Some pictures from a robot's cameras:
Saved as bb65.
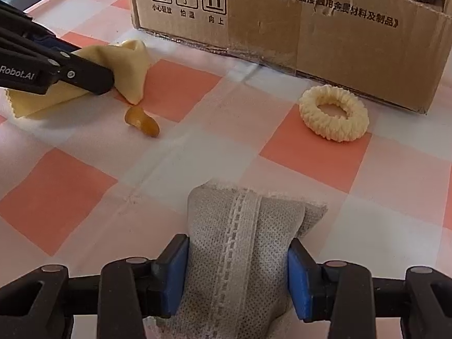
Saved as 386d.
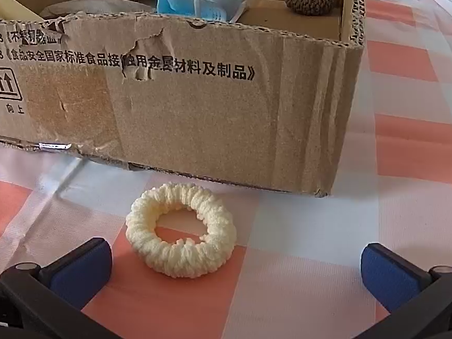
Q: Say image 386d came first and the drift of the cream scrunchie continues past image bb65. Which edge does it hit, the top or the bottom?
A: the top
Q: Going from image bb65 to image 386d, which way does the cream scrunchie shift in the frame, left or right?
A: left
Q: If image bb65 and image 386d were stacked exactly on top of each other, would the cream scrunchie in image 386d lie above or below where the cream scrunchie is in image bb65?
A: below
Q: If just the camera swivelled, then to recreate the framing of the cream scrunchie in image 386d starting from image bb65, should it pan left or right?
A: right
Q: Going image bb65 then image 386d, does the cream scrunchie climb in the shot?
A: no
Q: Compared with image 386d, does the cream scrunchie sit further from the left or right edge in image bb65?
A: left
